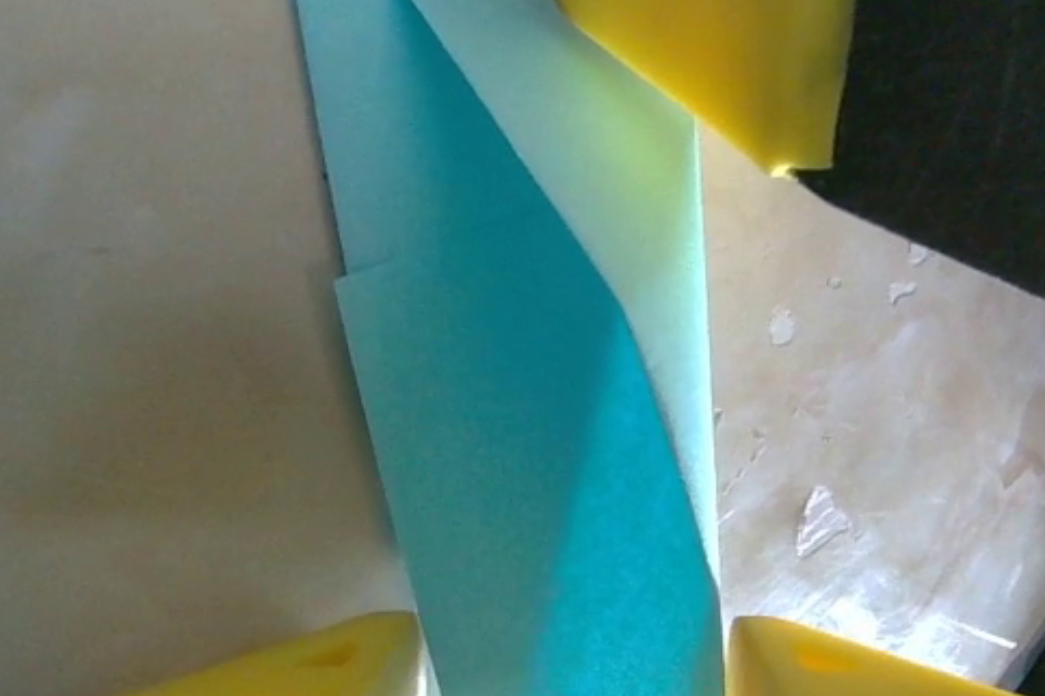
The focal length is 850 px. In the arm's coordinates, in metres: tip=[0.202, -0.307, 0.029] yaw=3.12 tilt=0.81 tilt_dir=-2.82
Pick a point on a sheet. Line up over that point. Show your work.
Sheet: pixel (539, 470)
Spot straight below the gripper: (570, 654)
Gap right in the image ~ 0.000 m
Gap up in the image ~ 0.020 m
Image right, in the arm's axes = (cos(yaw), sin(yaw)) = (cos(3.12), sin(3.12)) = (-1.000, 0.022)
Image up, in the arm's axes = (-sin(yaw), cos(yaw)) = (-0.022, -1.000)
Move = gap right * image right + gap up * image up = 0.000 * (-1.000, 0.022) + 0.020 * (-0.022, -1.000) = (0.000, -0.020) m
Target = tip + move = (0.202, -0.307) + (0.000, -0.020) = (0.202, -0.327) m
Distance to move = sqrt(0.000**2 + (-0.020)**2) = 0.02000 m
Lined up already (within 0.02 m)? 0.02000 >= 0.02, so no
